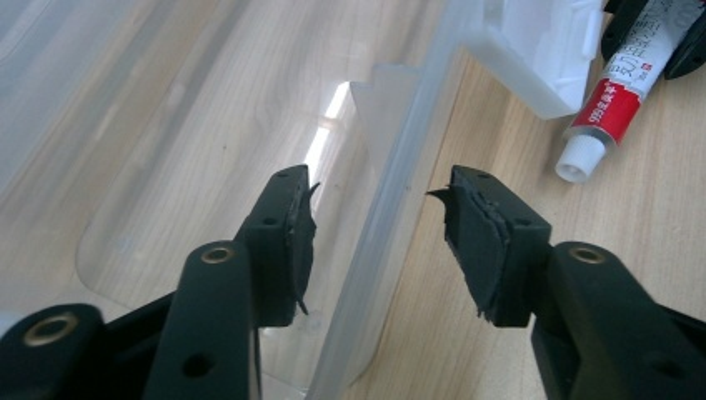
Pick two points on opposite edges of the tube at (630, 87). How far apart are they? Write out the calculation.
Physical size ≈ 2.1 cm
Opposite edges: (603, 71), (645, 97)
Size in pixels = √((645 - 603)² + (97 - 71)²) = 49 px
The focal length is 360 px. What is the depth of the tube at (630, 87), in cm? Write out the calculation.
Depth = focal length × physical size / size in pixels = 360 × 2.1 / 49 = 15.4 cm
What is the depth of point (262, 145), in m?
0.202
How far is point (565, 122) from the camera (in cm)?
17.7
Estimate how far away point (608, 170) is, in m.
0.165
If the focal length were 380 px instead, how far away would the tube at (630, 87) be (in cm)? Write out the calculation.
Depth = focal length × physical size / size in pixels = 380 × 2.1 / 49 = 16.3 cm
